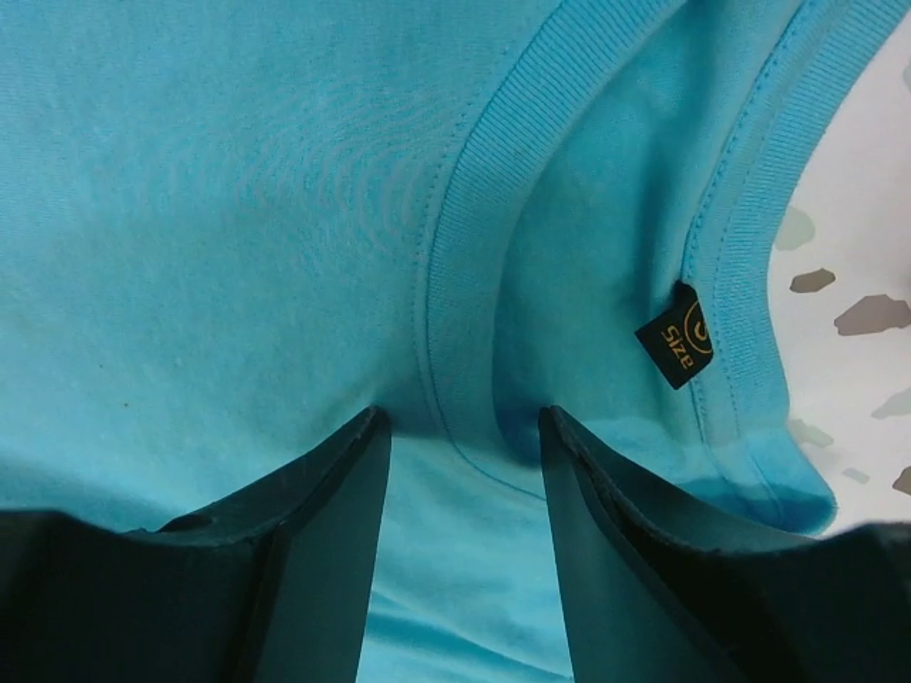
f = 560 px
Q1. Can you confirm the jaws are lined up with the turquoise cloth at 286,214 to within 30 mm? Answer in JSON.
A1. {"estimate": false}

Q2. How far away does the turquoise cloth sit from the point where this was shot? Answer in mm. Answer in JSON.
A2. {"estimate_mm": 118}

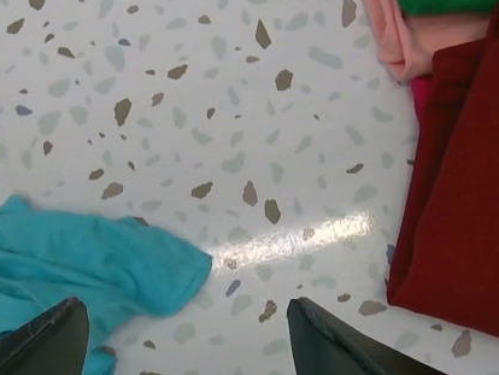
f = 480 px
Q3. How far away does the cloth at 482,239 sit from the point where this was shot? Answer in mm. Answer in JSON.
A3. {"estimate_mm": 320}

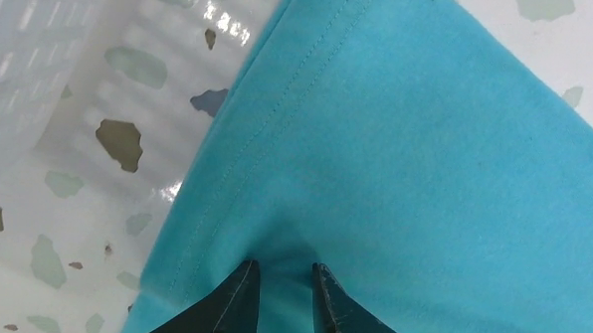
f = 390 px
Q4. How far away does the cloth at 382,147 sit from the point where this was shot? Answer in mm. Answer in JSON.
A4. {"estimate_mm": 137}

